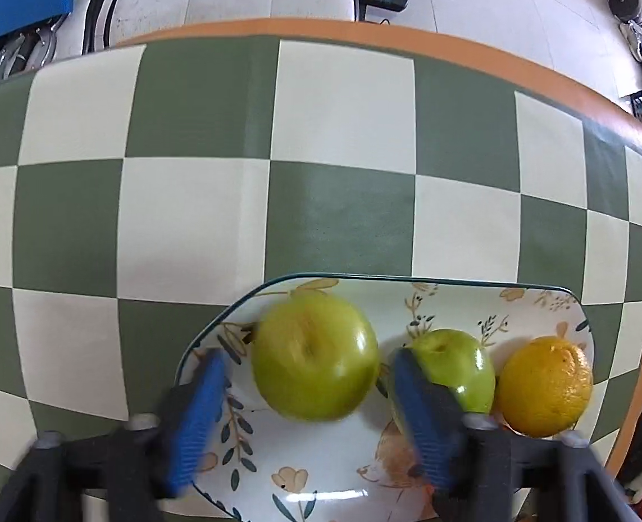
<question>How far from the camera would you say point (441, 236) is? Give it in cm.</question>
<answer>approximately 19.1 cm</answer>
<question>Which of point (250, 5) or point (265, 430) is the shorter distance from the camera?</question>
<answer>point (265, 430)</answer>
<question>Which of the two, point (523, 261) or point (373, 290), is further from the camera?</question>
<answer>point (523, 261)</answer>
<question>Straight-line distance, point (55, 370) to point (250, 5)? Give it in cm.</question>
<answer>approximately 56.3 cm</answer>
